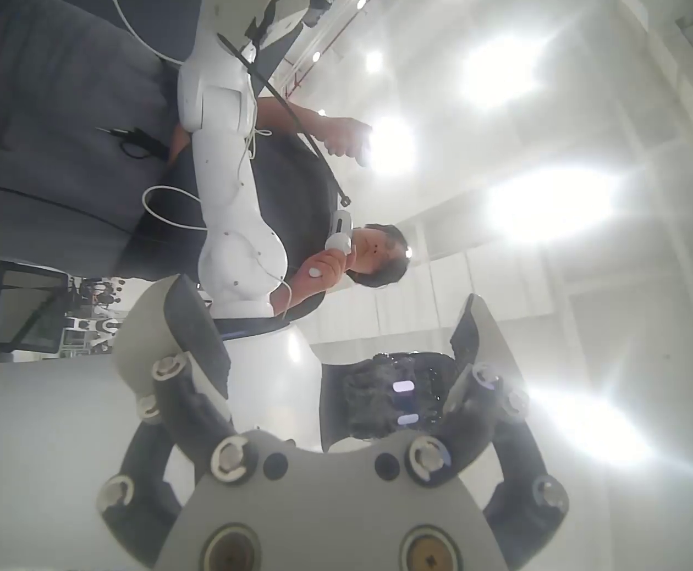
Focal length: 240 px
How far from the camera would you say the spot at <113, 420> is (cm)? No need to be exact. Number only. 22
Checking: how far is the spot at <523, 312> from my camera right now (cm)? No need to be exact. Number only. 225
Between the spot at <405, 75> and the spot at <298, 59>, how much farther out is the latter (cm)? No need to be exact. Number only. 50
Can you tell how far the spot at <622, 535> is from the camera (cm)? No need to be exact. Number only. 180
